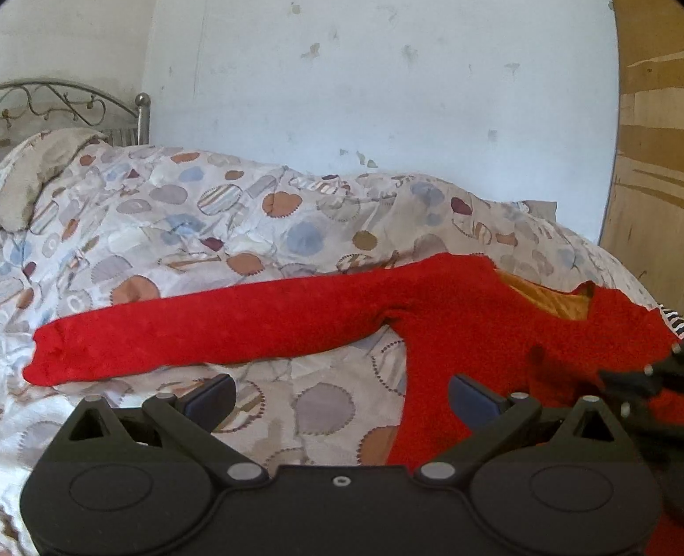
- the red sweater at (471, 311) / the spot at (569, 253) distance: 33.9 centimetres
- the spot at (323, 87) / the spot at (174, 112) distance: 79.7 centimetres
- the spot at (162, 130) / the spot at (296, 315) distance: 165.4 centimetres
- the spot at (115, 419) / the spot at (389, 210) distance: 47.7 centimetres
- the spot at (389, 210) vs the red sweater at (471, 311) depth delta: 18.4 centimetres
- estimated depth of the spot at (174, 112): 138.0 centimetres
